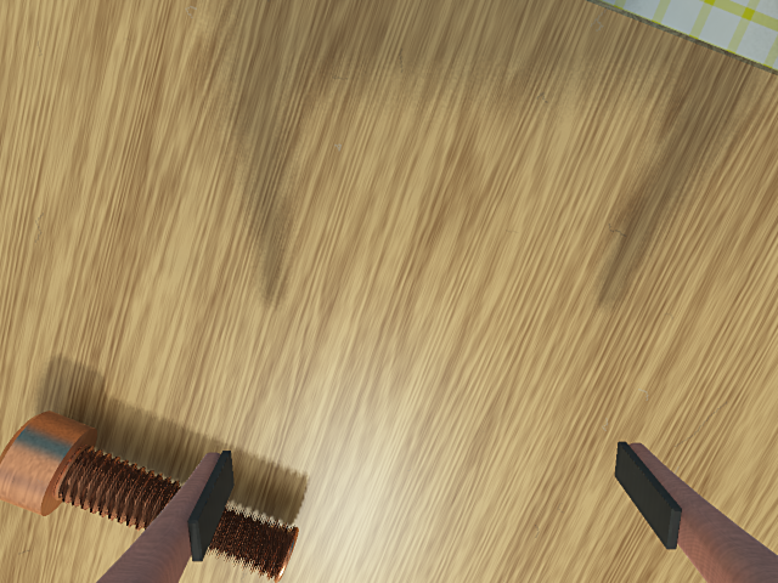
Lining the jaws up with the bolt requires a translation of 10.0cm left and 2.8cm down.
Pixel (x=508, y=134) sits 10.5cm from the gripper's fingertips.
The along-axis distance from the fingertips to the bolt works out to 2.9cm.
